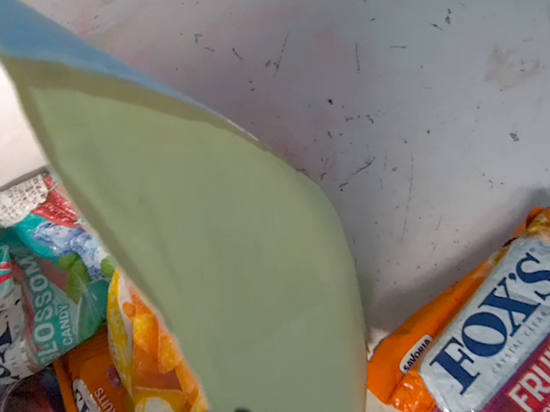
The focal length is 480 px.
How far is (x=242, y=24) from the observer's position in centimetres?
32.4

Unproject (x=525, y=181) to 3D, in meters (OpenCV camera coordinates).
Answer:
(0.145, -0.015, 0.308)

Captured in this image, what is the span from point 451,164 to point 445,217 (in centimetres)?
3.0

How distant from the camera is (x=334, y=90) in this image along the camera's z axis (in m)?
0.32

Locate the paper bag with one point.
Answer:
(227,246)

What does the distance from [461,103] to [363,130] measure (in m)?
0.06

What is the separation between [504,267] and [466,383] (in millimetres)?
60

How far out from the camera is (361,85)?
0.32 meters

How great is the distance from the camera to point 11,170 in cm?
20.7

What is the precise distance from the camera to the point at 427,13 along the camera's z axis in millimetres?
311

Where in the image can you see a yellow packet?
[153, 364]

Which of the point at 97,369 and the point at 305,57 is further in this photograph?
the point at 305,57

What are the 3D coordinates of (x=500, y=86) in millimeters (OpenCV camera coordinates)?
(133, -69, 307)

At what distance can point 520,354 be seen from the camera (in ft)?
0.86

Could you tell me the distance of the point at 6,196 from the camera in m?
0.21

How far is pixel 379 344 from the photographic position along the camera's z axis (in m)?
0.29

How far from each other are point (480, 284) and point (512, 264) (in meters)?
0.02
